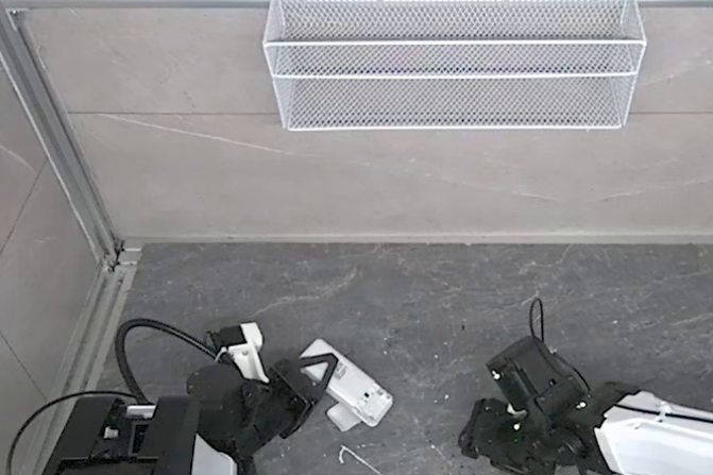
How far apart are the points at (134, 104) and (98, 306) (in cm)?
33.2
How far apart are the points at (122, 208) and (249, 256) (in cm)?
21.4
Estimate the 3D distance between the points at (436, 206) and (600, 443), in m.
0.609
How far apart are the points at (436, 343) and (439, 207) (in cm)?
23.2
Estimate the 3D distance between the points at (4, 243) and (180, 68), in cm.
32.1
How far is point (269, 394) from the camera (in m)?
0.907
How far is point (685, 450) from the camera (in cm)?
60.5
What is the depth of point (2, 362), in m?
1.005
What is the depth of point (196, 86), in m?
1.049
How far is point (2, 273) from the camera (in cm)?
98.6
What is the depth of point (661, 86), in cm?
105.2
